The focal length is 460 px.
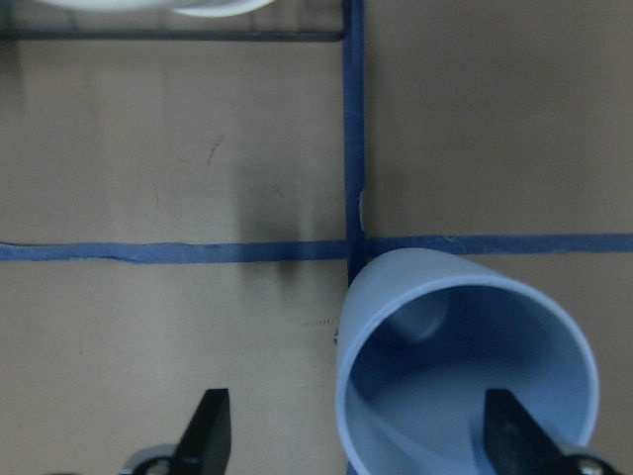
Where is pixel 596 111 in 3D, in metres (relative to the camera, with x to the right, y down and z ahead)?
(0.135, -0.061, 0.223)

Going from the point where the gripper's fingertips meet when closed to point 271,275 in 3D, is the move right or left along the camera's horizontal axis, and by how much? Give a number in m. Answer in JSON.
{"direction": "left", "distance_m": 0.037}

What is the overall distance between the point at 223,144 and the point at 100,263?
0.088 meters

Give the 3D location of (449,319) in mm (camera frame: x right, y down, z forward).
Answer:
(63, 41, 226)

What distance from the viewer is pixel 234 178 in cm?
22.7

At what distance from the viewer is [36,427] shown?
0.250m

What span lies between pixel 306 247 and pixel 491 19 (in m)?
0.140

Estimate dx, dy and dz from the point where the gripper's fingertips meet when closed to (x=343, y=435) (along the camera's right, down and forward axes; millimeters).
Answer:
(-5, 3, -20)

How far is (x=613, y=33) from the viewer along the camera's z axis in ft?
0.711

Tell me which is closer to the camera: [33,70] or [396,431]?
[396,431]

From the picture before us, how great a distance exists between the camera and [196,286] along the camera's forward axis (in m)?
0.237

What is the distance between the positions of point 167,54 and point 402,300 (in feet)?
0.529

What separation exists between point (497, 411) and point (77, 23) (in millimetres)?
236

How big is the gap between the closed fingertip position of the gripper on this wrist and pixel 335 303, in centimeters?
8.2

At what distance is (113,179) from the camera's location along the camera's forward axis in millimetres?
227

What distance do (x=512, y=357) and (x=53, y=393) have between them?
0.233 m

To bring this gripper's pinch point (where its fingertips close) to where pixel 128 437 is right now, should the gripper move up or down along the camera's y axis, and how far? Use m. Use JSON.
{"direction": "down", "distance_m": 0.052}

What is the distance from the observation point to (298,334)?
24.2 cm

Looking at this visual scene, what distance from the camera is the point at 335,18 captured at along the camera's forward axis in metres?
0.212

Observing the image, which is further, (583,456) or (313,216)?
(313,216)

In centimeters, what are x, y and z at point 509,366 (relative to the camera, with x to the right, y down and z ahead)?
(7.5, 5.2, 18.2)

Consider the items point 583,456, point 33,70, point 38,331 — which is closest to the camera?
point 583,456

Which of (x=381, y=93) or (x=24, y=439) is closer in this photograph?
(x=381, y=93)

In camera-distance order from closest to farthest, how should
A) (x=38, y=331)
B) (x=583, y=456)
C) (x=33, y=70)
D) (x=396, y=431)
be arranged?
1. (x=583, y=456)
2. (x=396, y=431)
3. (x=33, y=70)
4. (x=38, y=331)

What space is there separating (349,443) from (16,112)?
215 mm

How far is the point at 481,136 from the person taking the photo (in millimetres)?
225

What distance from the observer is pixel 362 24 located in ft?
0.706
